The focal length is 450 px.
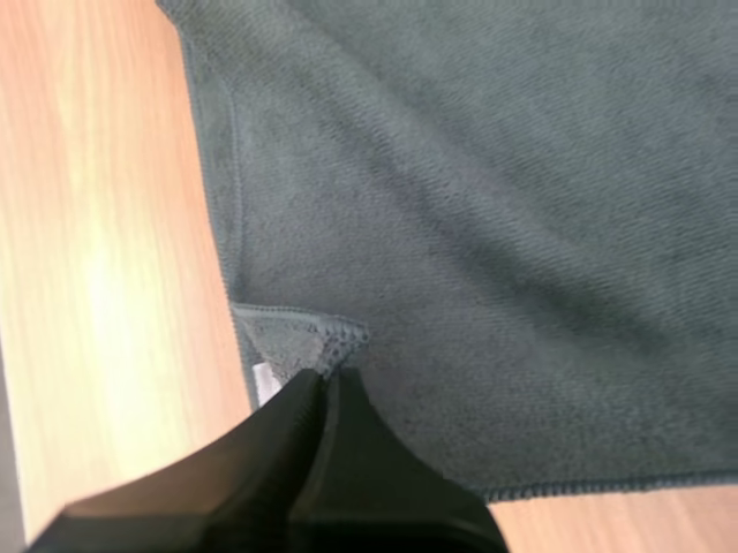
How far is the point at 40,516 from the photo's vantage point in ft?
0.759

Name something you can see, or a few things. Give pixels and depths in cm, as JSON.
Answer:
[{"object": "towel", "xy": [484, 230], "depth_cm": 19.6}]

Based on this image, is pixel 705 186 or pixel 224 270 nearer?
pixel 705 186

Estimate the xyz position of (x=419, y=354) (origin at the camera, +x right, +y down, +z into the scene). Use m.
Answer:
(0.019, 0.036, 0.197)

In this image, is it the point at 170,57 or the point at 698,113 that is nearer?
the point at 698,113

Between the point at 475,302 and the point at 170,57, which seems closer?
the point at 475,302

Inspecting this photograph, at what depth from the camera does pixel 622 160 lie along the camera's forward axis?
0.188 metres

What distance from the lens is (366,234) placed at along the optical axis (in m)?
0.206

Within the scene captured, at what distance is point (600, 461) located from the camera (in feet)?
0.589

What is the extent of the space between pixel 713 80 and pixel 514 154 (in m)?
0.083

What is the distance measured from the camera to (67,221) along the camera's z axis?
0.242 m

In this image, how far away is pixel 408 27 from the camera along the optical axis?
21.0cm

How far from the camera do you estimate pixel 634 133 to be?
18.7 centimetres

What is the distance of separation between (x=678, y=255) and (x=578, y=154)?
0.058m

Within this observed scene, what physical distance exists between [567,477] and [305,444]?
5.58 inches

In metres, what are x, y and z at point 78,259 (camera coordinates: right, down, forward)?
(-0.160, -0.007, 0.238)

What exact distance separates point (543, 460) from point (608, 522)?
35 millimetres

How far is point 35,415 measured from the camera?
9.29 inches
